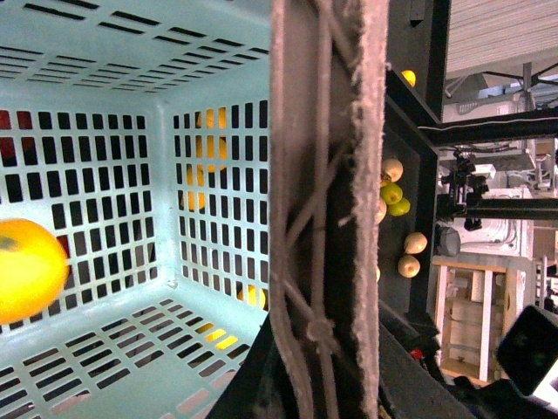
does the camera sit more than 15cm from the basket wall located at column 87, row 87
Yes
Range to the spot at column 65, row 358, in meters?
0.274m
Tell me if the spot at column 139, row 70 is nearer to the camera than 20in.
Yes
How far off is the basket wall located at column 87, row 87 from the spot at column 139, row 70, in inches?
2.7in
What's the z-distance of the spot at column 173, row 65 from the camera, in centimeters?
22.9cm
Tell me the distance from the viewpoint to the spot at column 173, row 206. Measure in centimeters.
36.0cm
